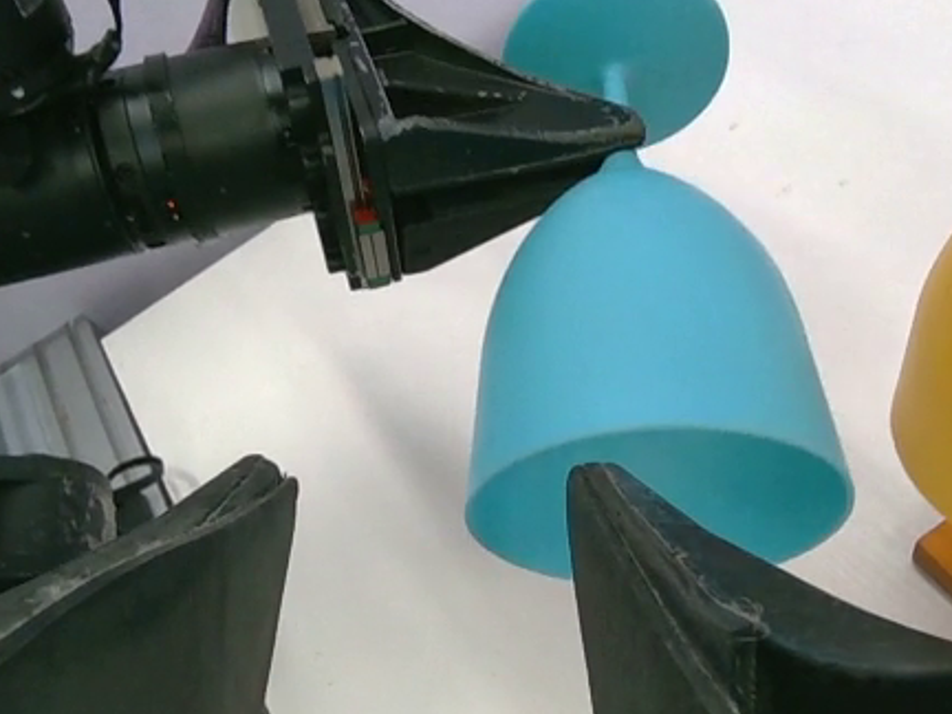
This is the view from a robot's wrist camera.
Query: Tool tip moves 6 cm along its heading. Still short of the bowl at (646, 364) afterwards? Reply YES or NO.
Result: NO
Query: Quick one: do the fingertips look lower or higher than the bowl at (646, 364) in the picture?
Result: lower
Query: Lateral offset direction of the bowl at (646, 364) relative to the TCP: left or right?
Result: right
